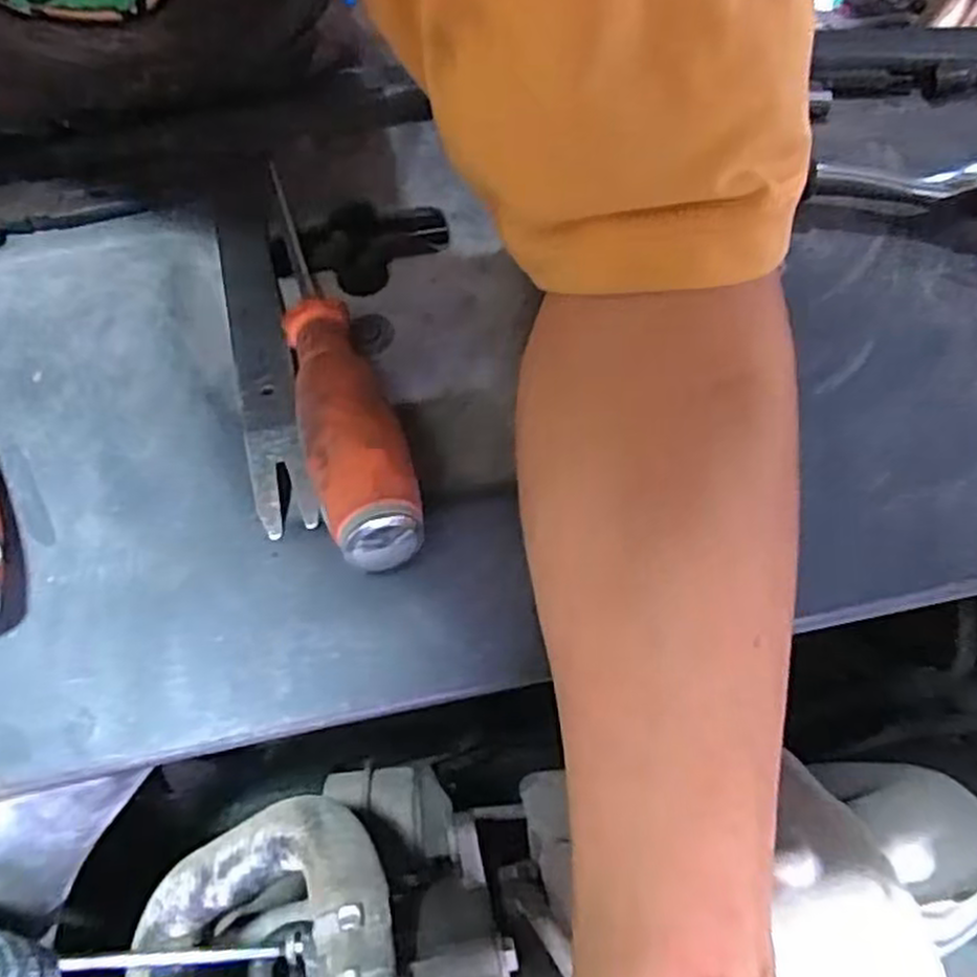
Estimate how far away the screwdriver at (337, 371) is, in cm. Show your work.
Edge pixels: (271, 165), (405, 565)
True size across the view ≈ 16.0 cm
Size in pixels = √((405 − 271)² + (565 − 165)²) = 422 px
Focal length ≈ 800 px
Distance from the camera = focal length × true size ÷ size in pixels = 800 × 16.0 ÷ 422 = 30.3 cm
